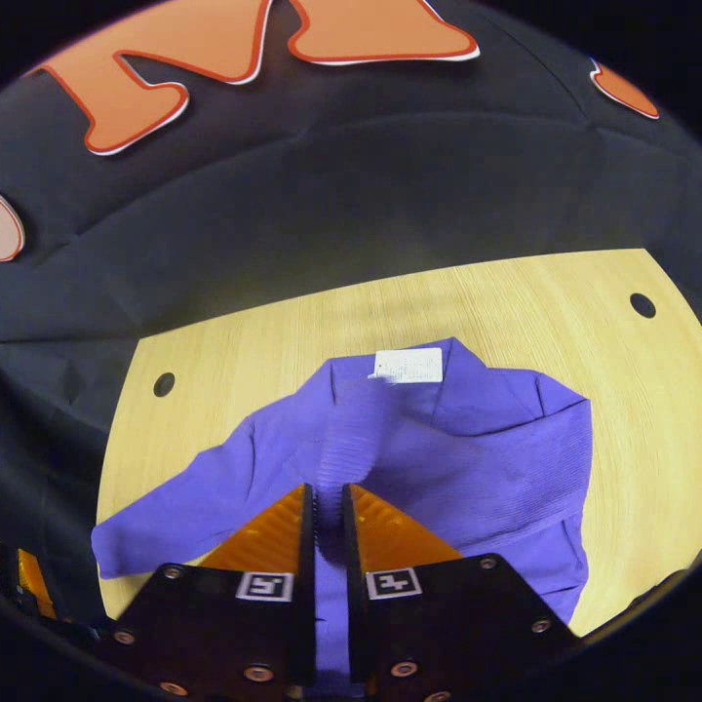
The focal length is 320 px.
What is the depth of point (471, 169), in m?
0.246
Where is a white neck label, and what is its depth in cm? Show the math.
Location: (409, 366)
Edge pixels: (374, 367), (441, 364)
Size in pixels = sqrt((441 - 374)^2 + (367 - 364)^2) = 67 px
Actual size ≈ 8.5 cm
Distance = focal length * actual size / size in pixels = 320 * 8.5 / 67 = 40.6 cm
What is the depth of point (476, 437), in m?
0.295
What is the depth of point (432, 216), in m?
0.329
